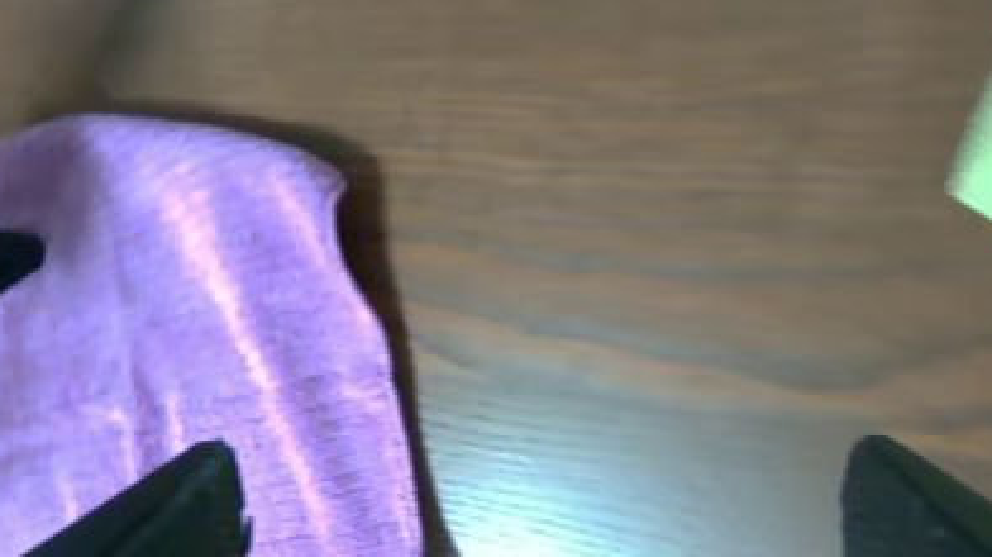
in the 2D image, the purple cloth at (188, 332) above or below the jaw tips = above
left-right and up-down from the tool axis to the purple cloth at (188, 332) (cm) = 16 left, 14 down
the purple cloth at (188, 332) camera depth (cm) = 38
